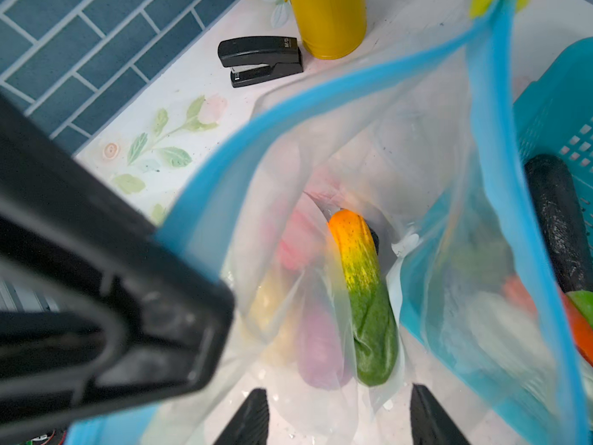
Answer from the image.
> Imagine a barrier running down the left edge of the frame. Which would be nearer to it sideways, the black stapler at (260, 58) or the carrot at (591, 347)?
the black stapler
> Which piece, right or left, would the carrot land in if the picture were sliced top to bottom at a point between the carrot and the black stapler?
right
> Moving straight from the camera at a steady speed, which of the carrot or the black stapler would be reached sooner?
the carrot
